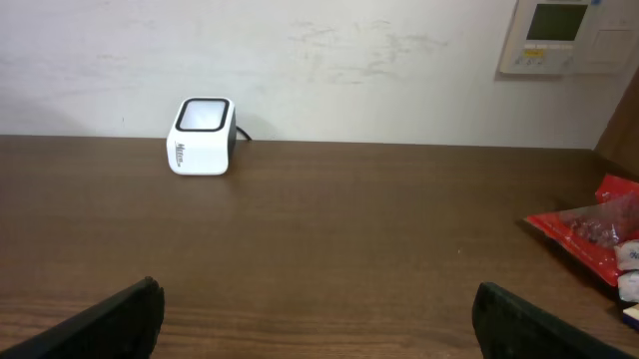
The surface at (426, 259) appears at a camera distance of three hundred fifty-one millimetres.
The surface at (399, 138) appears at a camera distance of six hundred twenty-nine millimetres.
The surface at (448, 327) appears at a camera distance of two hundred seventy-nine millimetres.
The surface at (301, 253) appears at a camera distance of three hundred fifty-two millimetres.
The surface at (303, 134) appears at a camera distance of six hundred twenty-six millimetres.
